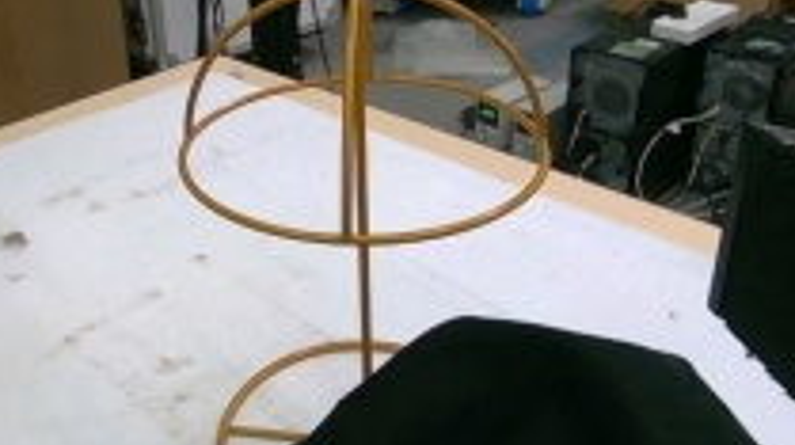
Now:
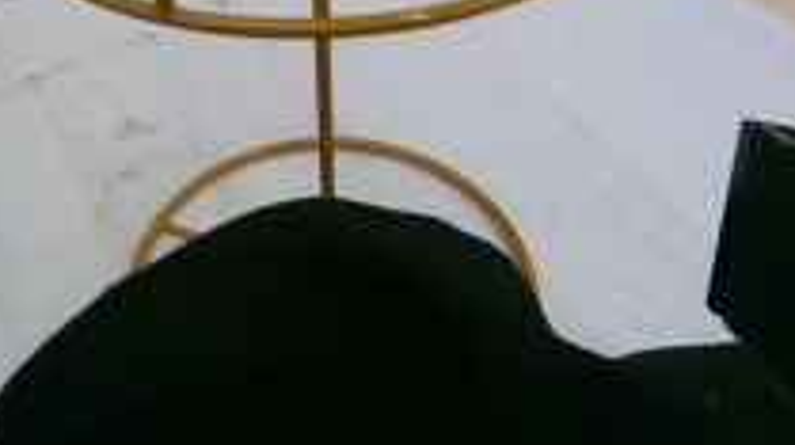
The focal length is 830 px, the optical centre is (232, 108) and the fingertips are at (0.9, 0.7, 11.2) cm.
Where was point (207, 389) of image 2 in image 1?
[439, 427]
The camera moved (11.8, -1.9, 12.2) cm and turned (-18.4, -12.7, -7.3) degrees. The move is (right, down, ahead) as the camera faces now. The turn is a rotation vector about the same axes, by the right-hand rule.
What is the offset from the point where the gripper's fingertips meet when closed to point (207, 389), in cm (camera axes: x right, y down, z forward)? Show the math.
Same point in image 1: (439, 427)
Lens distortion: small
With the camera's turn undone = (439, 427) rotated by (18.4, 12.7, 7.3) degrees = (599, 193)
Shift in x = 599 - 207 = 392 px
Pixels from centre = 599 - 232 = 367 px
Depth = (focal length * move right - pixels from centre * move ahead) / shift = (830 * 11.8 - 367 * 12.2) / 392 = (9794 - 4477.4) / 392 = 5316.6 / 392 = 13.6 cm
Right of the camera = (x - centre x) * depth / focal length = (207 - 232) * 13.6 / 830 = -0.4 cm
Down from the camera = (y - centre y) * depth / focal length = (389 - 108) * 13.6 / 830 = 4.6 cm
Offset = (right, down, depth) - fingertips = (-0.4, 4.6, 13.6) - (0.9, 0.7, 11.2) = (-1.3, 3.9, 2.4) cm
If I closed now, would that point be between the fingertips? no
